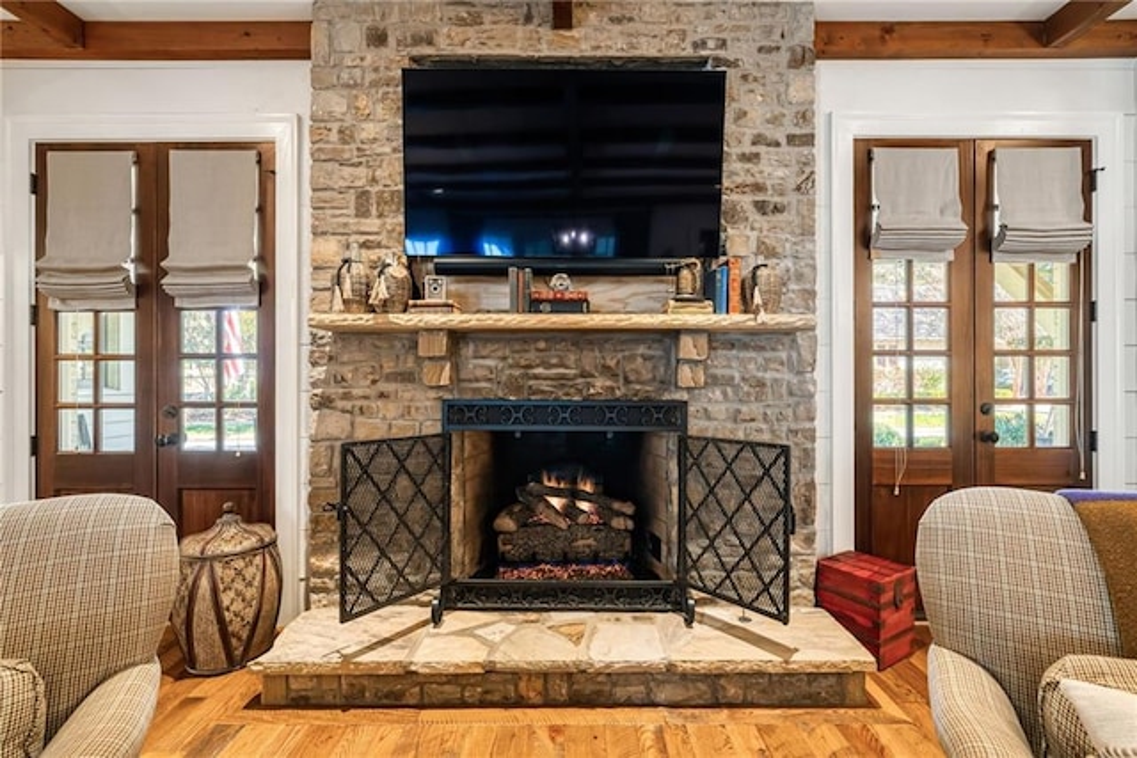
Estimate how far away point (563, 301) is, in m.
2.625
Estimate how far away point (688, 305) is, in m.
2.586
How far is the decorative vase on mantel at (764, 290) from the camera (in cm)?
265.2
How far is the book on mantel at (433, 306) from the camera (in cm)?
261.7
